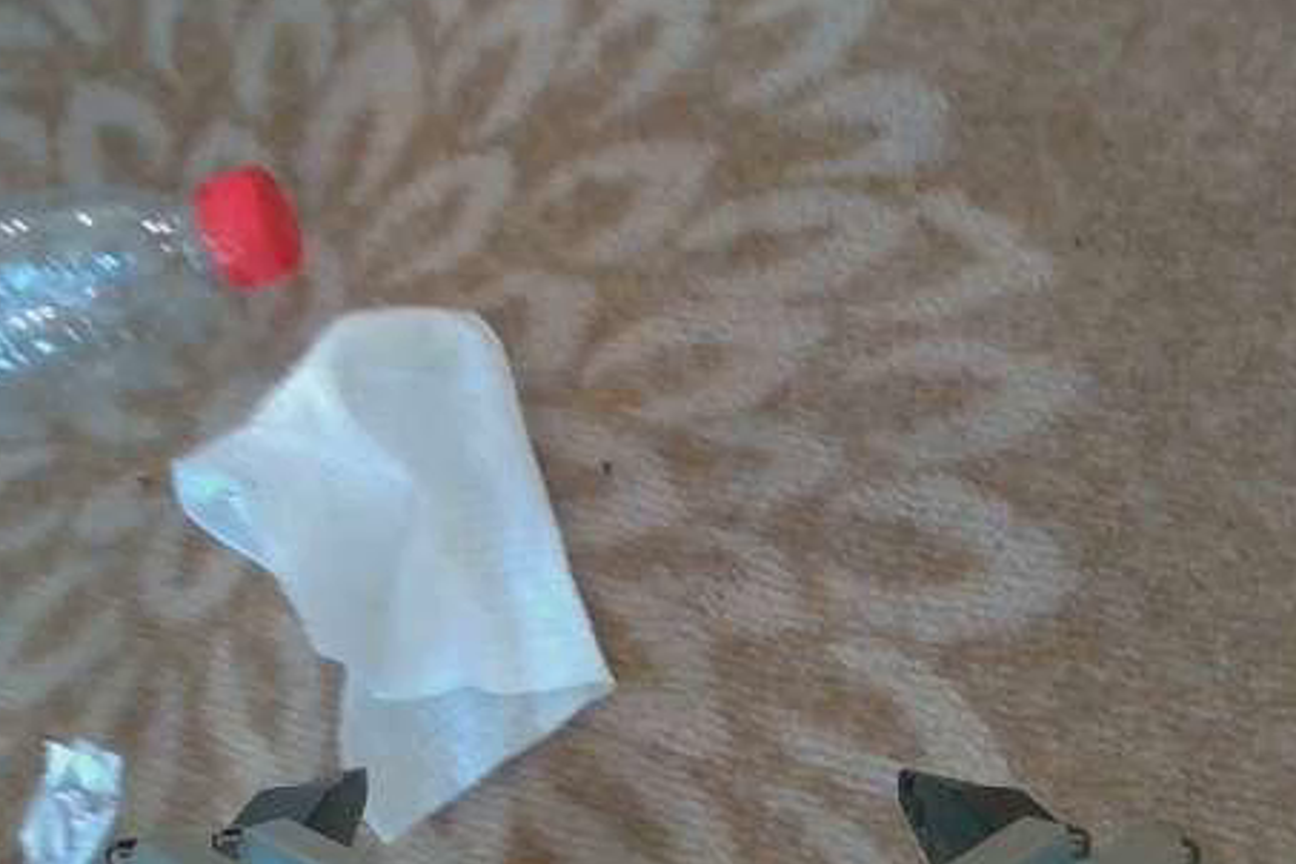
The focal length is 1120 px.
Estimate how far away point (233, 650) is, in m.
0.31
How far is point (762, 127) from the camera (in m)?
0.33
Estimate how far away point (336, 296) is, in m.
0.34
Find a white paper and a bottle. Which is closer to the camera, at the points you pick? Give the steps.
White paper: at (381, 482), depth ≈ 30.0 cm
Bottle: at (58, 304), depth ≈ 36.6 cm
Comparison: 30.0 < 36.6
Closer: white paper
